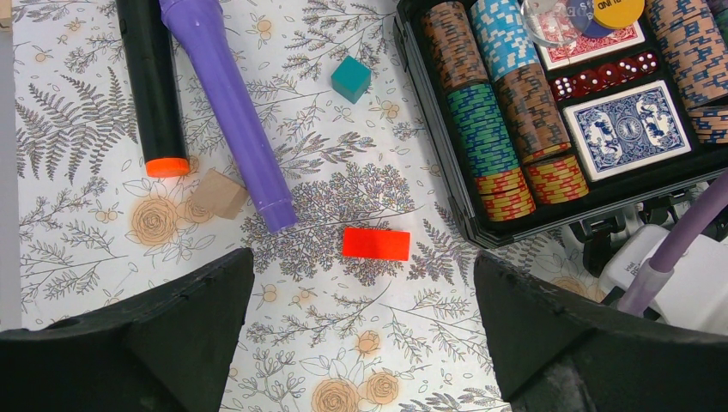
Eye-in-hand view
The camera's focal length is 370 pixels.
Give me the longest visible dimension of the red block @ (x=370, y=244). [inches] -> close to 2.1 in
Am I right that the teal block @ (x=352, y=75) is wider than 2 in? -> No
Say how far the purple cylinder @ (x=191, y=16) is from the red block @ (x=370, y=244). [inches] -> 9.3 in
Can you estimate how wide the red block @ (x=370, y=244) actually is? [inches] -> 0.9 in or so.
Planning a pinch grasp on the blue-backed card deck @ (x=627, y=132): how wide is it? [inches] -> Probably around 3.6 in.
